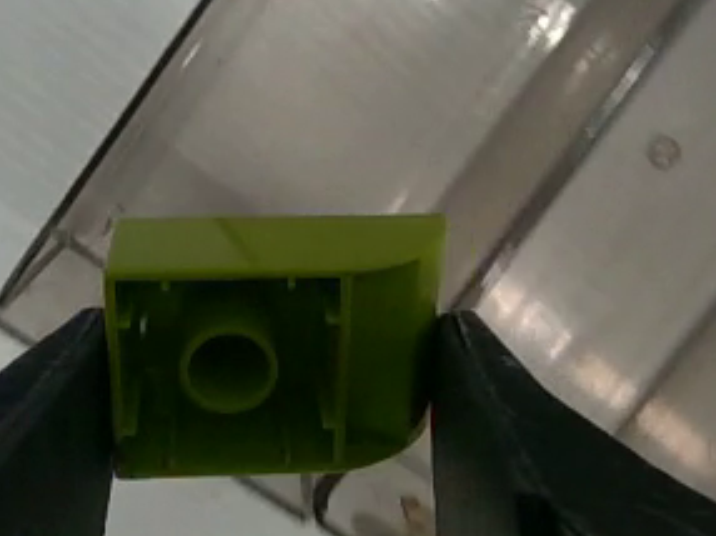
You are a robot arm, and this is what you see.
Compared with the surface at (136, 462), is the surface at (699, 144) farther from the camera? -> yes
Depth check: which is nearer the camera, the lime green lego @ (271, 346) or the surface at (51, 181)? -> the lime green lego @ (271, 346)
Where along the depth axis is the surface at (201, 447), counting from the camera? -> approximately 5.2 inches
